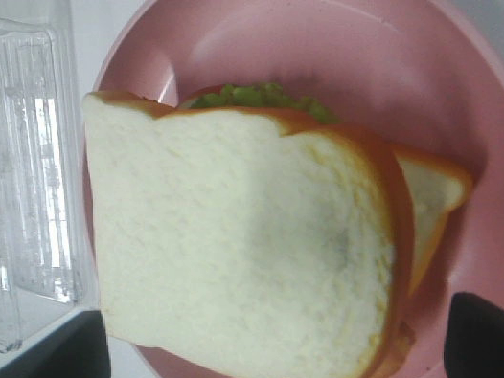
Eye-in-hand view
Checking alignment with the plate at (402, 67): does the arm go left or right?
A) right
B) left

A) right

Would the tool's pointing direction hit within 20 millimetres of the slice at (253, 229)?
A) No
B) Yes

B) Yes

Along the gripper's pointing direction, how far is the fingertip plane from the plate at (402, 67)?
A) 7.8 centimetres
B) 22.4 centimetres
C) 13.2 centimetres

A) 7.8 centimetres

